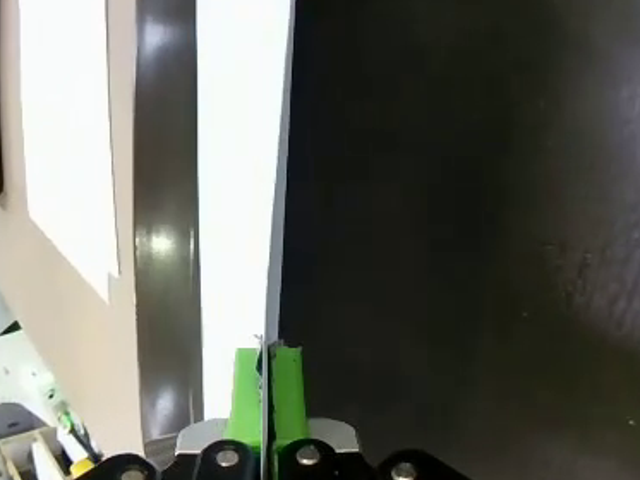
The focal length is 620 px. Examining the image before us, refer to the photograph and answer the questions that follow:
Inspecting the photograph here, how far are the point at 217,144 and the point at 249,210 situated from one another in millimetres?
34

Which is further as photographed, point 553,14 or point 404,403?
point 404,403

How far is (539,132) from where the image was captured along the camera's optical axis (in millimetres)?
158

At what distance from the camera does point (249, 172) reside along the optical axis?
262 millimetres

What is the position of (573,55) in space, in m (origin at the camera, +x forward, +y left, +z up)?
(0.145, -0.066, 0.046)

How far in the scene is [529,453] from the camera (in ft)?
0.579

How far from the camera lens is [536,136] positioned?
6.26 inches

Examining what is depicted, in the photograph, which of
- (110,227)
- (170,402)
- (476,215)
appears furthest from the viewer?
(110,227)

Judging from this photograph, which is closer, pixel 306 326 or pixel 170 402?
pixel 306 326

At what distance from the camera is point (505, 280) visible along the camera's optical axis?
0.176 meters

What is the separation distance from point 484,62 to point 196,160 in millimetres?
158

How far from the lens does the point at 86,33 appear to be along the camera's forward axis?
15.27 inches

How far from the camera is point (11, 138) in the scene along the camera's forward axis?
59.2cm

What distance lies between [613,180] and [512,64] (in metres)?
0.042

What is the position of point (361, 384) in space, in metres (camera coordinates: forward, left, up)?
(0.232, -0.016, -0.055)

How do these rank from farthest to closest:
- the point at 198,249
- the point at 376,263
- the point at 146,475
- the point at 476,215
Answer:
1. the point at 198,249
2. the point at 376,263
3. the point at 476,215
4. the point at 146,475

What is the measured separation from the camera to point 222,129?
0.882ft

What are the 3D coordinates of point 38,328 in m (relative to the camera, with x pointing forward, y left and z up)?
(0.638, 0.312, -0.103)

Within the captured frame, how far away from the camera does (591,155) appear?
0.148 meters

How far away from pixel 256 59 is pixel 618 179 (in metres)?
0.153

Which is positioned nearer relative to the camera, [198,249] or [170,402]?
[198,249]

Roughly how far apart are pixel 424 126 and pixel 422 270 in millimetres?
46
